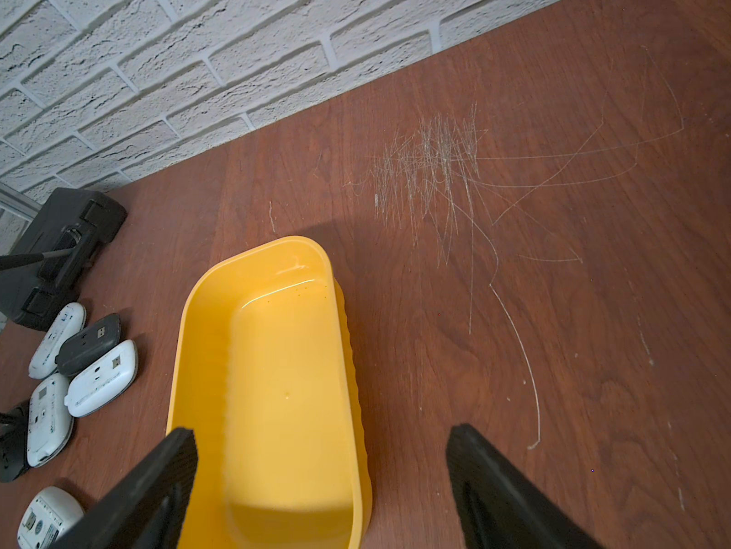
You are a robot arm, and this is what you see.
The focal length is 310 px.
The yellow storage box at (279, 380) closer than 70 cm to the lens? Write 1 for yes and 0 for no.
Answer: 1
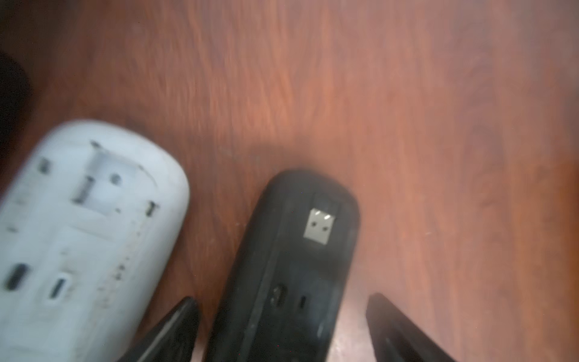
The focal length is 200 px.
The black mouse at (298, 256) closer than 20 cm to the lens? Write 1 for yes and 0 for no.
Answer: 1
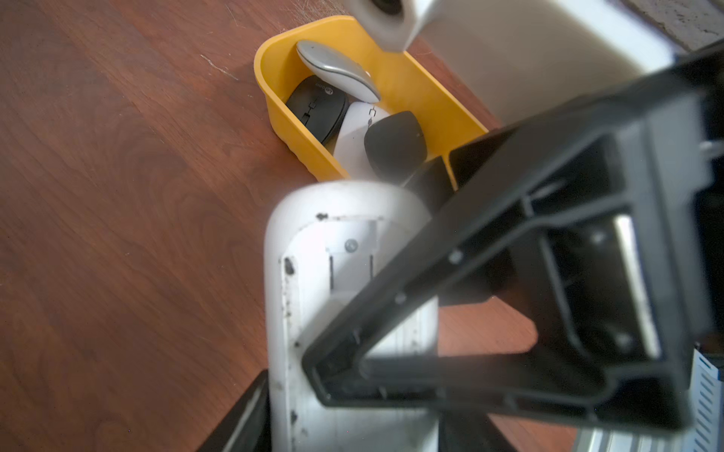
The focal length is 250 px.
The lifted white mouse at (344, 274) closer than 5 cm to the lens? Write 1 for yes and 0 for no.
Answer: 0
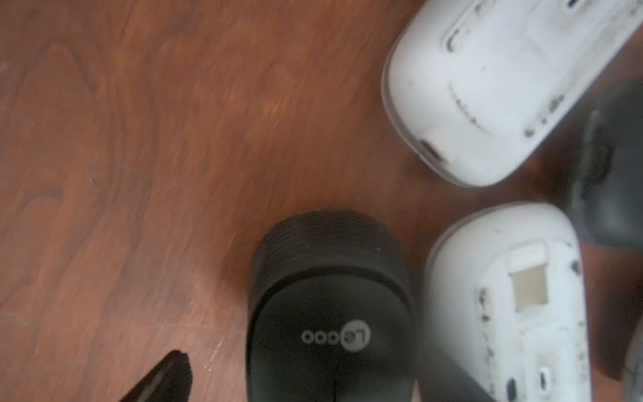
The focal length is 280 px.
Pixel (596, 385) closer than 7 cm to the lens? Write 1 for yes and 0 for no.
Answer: 0
